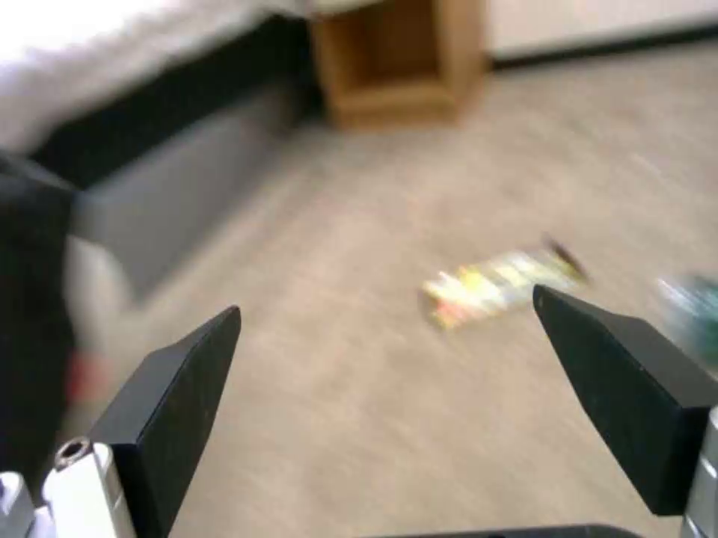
Q: Report the depth value at the wrapper at (500,284). Report lengths in m. Round it.
A: 0.51 meters
Q: How far off is the spot at (674,50) from whoever took this picture, in m? Round it.
A: 0.92 meters
Q: Between the wrapper at (500,284) and the spot at (557,447), what's the distance, in m? Round it.
A: 0.20 meters
Q: Does the spot at (557,447) appear closer to the camera than the spot at (604,181) in this picture?
A: Yes
Q: Between the spot at (674,50) and the spot at (604,181), how far is it, in m? Round it.
A: 0.56 meters
Q: Is the separation between the spot at (550,132) and the camera under 0.3 meters?
A: No
Q: Can you estimate how far the spot at (129,415) is from the spot at (550,132), in m? Round it.
A: 0.89 meters
